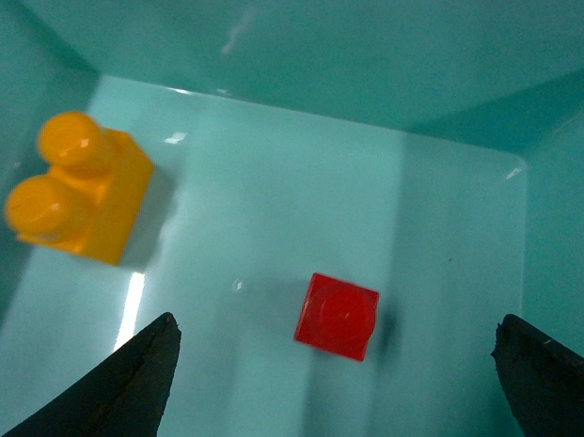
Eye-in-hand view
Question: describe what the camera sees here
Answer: A view down into a teal bin holding a small red brick and a yellow-orange two-stud brick, with two dark gripper fingertips at the lower edges.

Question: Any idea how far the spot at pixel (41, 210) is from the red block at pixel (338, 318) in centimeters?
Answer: 12.3 centimeters

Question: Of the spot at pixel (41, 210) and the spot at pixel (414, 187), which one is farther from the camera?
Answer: the spot at pixel (414, 187)

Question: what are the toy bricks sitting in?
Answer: They're both inside a teal container.

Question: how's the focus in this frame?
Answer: Soft and slightly blurry overall.

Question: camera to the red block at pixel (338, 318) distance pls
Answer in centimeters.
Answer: 14.0 centimeters

